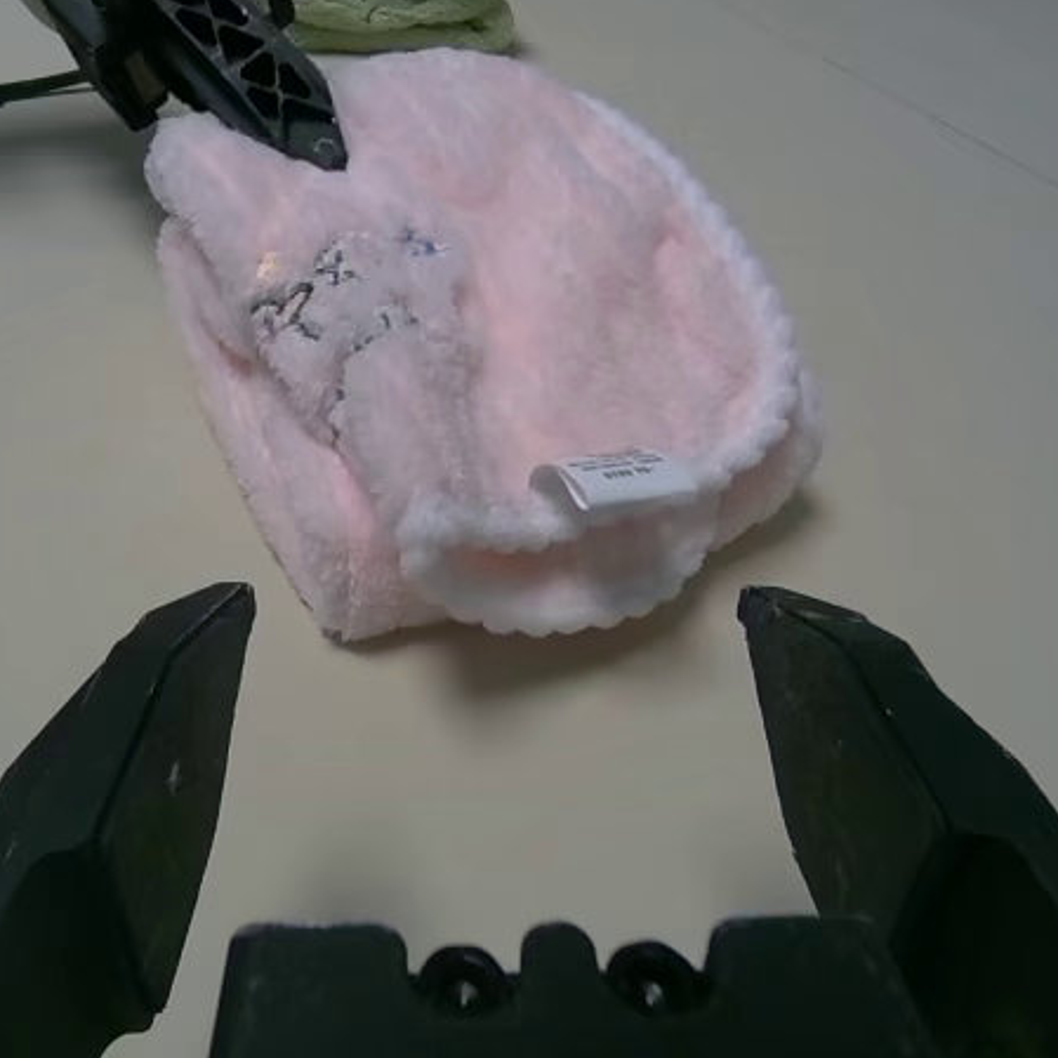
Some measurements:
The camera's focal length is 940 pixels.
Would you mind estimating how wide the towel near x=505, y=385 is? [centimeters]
14.9 centimeters or so.
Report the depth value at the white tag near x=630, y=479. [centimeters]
The depth is 19.6 centimeters.
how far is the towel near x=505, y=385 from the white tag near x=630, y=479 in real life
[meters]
It's about 0.039 meters.
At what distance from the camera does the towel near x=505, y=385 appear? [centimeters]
21.7 centimeters or so.
